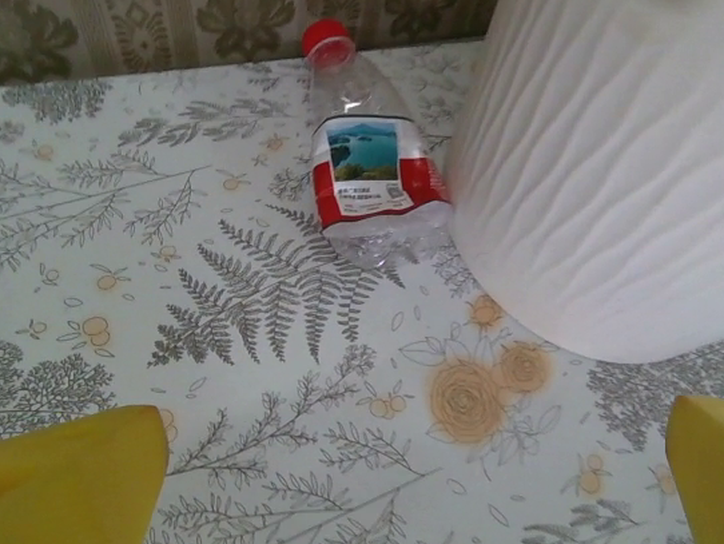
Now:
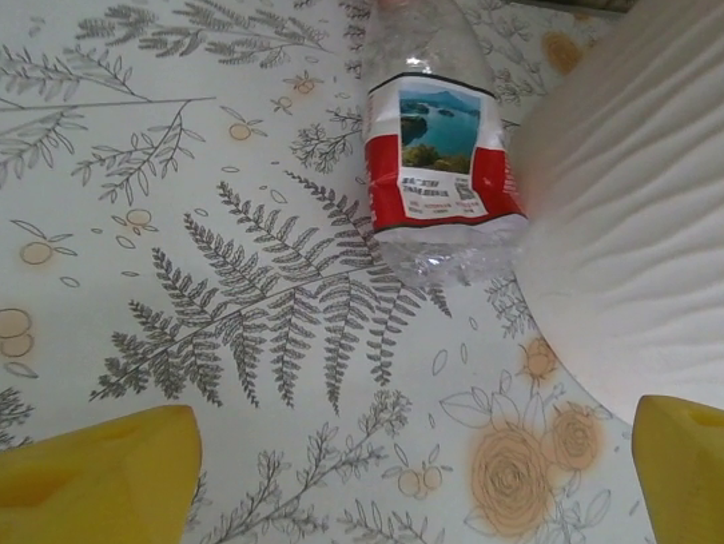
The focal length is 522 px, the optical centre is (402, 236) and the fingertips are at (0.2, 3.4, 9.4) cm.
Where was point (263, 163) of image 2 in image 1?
[250, 202]
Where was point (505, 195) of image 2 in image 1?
[431, 190]
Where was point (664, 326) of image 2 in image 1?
[540, 255]
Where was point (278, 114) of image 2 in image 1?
[257, 167]
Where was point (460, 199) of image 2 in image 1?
[391, 198]
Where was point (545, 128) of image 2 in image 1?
[454, 134]
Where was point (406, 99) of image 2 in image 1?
[332, 135]
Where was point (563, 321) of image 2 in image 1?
[494, 275]
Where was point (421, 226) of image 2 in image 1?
[356, 220]
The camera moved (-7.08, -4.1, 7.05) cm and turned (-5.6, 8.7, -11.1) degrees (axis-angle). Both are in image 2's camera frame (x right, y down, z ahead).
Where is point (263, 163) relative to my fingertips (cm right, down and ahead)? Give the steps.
Match in image 1: (250, 202)
Lens distortion: small
Without the rotation = (250, 202) rotated by (5.6, -8.7, 11.1) degrees = (172, 108)
Disparity in x = 172 - 263 = -91 px
Pixels from centre = 172 - 402 = -230 px
Depth = (focal length × move right - pixels from centre × move ahead) / disparity = (522 × (-7.08) - (-230) × 7.05) / (-91) = (-3695.76 - (-1621.5)) / (-91) = -2074.26 / (-91) = 22.8 cm
Right of the camera = (x - centre x) × depth / focal length = (263 - 402) × 22.8 / 522 = -6.1 cm
Down from the camera = (y - centre y) × depth / focal length = (163 - 236) × 22.8 / 522 = -3.2 cm
From the fingertips = (right, down, depth) - fingertips = (-6.1, -3.2, 22.8) - (0.2, 3.4, 9.4) = (-6.3, -6.6, 13.4) cm
Is that point where the fingertips would close? no
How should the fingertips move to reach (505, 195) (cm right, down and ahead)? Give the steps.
Match in image 1: (431, 190)
Lens distortion: small
Without the rotation = (431, 190) rotated by (5.6, -8.7, 11.1) degrees = (365, 137)
Disparity in x = 365 - 505 = -140 px
Pixels from centre = 365 - 402 = -37 px
Depth = (focal length × move right - pixels from centre × move ahead) / disparity = (522 × (-7.08) - (-37) × 7.05) / (-140) = (-3695.76 - (-260.85)) / (-140) = -3434.91 / (-140) = 24.5 cm
Right of the camera = (x - centre x) × depth / focal length = (505 - 402) × 24.5 / 522 = 4.8 cm
Down from the camera = (y - centre y) × depth / focal length = (195 - 236) × 24.5 / 522 = -1.9 cm
From the fingertips = (right, down, depth) - fingertips = (4.8, -1.9, 24.5) - (0.2, 3.4, 9.4) = (4.6, -5.3, 15.1) cm
Is that point where the fingertips would close? no
